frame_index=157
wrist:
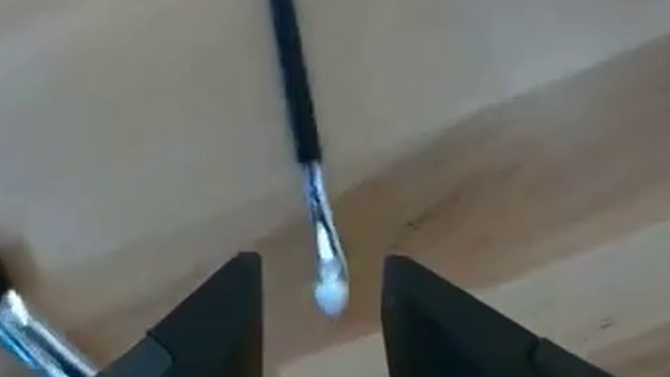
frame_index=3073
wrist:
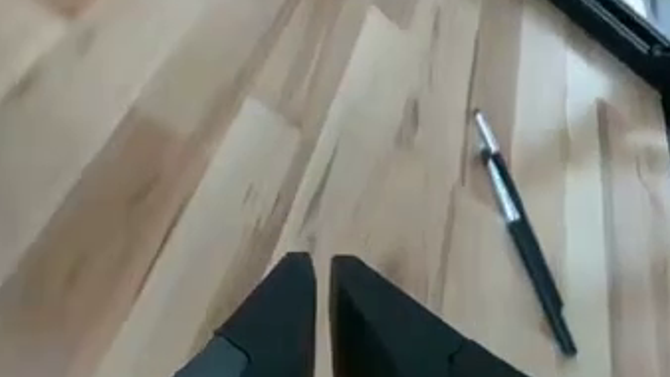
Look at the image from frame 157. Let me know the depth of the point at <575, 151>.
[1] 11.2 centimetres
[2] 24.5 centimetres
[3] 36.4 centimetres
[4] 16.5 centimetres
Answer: [4]
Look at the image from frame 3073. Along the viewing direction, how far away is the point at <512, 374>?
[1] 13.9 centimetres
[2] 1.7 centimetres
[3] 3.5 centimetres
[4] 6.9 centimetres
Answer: [4]
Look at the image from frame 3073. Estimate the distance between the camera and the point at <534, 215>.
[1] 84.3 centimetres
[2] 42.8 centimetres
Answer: [2]
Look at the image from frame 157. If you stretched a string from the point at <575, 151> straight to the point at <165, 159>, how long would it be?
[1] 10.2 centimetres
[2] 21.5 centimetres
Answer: [1]
